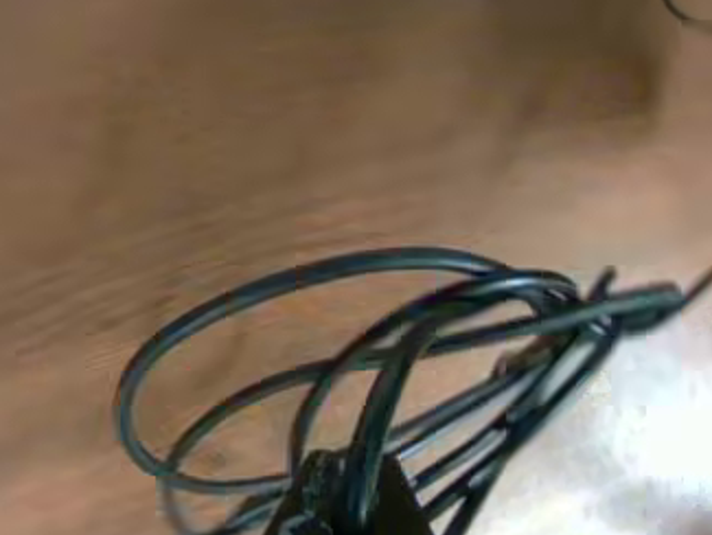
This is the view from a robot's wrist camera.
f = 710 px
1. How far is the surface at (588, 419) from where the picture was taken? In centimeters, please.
40.4 cm.
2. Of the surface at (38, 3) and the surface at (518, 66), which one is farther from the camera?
The surface at (518, 66).
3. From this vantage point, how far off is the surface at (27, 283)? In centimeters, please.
32.5 cm.
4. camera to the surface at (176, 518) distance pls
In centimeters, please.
33.9 cm.
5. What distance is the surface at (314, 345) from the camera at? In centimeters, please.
36.1 cm.
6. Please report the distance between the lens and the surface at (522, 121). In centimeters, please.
40.0 cm.
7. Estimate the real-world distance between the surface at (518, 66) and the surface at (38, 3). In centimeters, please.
25.2 cm.
